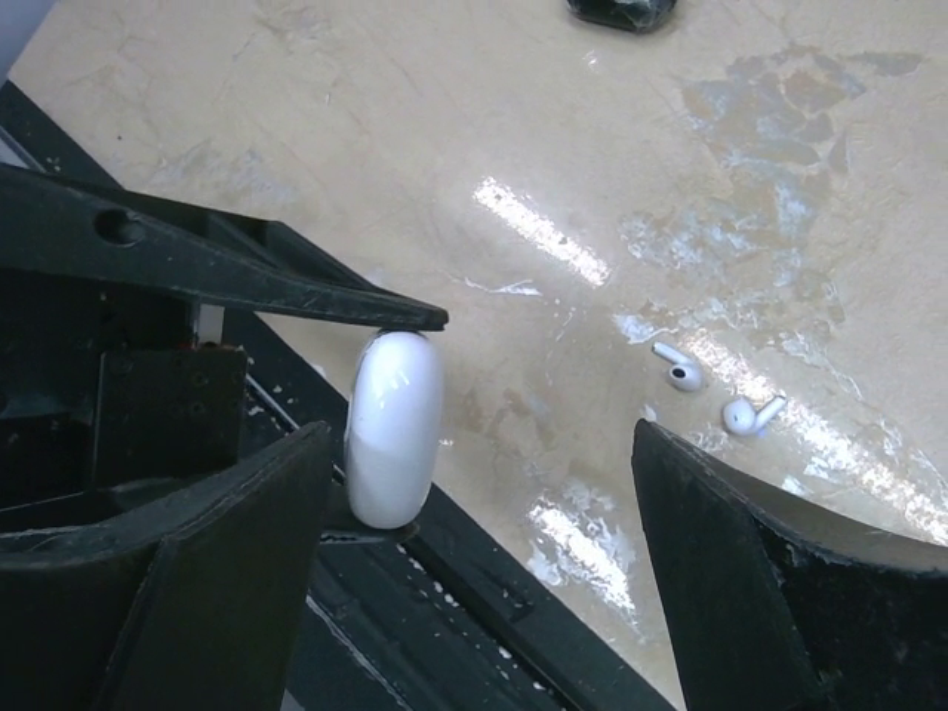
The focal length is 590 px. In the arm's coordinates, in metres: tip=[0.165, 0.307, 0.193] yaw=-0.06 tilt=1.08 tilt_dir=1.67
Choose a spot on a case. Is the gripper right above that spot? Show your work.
Case: at (393, 430)
Going straight down, the gripper lands at: (578, 455)
Offset right in the image ≈ -0.021 m
Offset up in the image ≈ 0.001 m
Image right, in the arm's axes = (cos(yaw), sin(yaw)) = (cos(-0.06), sin(-0.06)) = (0.998, -0.060)
Image up, in the arm's axes = (-sin(yaw), cos(yaw)) = (0.060, 0.998)
Move = offset right × image right + offset up × image up = -0.021 × (0.998, -0.060) + 0.001 × (0.060, 0.998) = (-0.021, 0.002) m
Target = tip + move = (0.165, 0.307) + (-0.021, 0.002) = (0.144, 0.309) m
Length of the move = √((-0.021)² + 0.002²) = 0.021 m
Lined up (within 0.02 m)? 0.021 ≥ 0.02, so no
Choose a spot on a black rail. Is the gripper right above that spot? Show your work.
Black rail: at (489, 594)
Going straight down, the gripper lands at: (578, 455)
Offset right in the image ≈ -0.053 m
Offset up in the image ≈ -0.076 m
Image right, in the arm's axes = (cos(yaw), sin(yaw)) = (cos(-0.06), sin(-0.06)) = (0.998, -0.060)
Image up, in the arm's axes = (-sin(yaw), cos(yaw)) = (0.060, 0.998)
Move = offset right × image right + offset up × image up = -0.053 × (0.998, -0.060) + (-0.076) × (0.060, 0.998) = (-0.057, -0.073) m
Target = tip + move = (0.165, 0.307) + (-0.057, -0.073) = (0.108, 0.234) m
Length of the move = √((-0.057)² + (-0.073)²) = 0.093 m
Lined up (within 0.02 m)? 0.093 ≥ 0.02, so no
